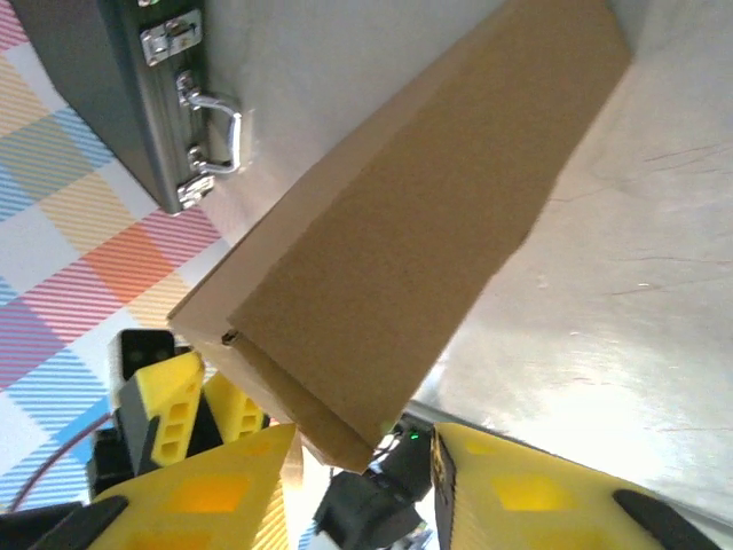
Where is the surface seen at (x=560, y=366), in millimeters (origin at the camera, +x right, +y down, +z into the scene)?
(117, 53, 264)

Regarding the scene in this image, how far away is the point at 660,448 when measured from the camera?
24.5cm

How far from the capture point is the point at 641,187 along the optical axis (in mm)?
161

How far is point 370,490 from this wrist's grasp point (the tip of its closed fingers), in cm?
41.6

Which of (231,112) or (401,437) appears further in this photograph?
(401,437)

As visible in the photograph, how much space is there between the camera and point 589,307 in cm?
21.7

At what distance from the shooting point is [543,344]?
26.2 cm

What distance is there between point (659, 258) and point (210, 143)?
38.2 centimetres

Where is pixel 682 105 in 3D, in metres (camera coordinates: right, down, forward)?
(0.098, -0.052, 0.136)

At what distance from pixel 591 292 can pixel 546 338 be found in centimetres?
5.3

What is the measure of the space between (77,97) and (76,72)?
73 millimetres

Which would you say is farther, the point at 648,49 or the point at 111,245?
the point at 111,245

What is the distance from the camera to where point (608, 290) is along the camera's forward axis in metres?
0.202

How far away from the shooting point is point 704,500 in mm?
245

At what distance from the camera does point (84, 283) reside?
2.040 ft

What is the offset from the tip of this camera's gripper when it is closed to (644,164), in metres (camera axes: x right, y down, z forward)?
(0.097, -0.074, 0.063)

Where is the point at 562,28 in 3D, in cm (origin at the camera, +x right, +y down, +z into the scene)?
(5.5, -6.8, 12.2)

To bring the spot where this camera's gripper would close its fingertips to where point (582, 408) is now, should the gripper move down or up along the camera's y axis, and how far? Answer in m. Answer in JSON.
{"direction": "down", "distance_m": 0.046}

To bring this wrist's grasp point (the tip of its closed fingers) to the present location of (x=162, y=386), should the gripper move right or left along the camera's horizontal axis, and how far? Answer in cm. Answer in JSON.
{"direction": "left", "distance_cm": 10.9}

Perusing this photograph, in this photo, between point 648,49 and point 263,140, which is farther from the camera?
point 263,140

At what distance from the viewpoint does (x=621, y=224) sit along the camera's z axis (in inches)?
6.96

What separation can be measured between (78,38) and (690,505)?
1.615 feet

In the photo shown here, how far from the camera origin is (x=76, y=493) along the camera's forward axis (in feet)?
1.987

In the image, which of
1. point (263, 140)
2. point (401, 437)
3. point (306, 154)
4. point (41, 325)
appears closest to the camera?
point (306, 154)

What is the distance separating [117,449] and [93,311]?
16.88 inches

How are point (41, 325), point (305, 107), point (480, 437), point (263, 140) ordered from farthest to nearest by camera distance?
point (41, 325) > point (263, 140) > point (305, 107) > point (480, 437)

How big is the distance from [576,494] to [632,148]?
13.4 centimetres
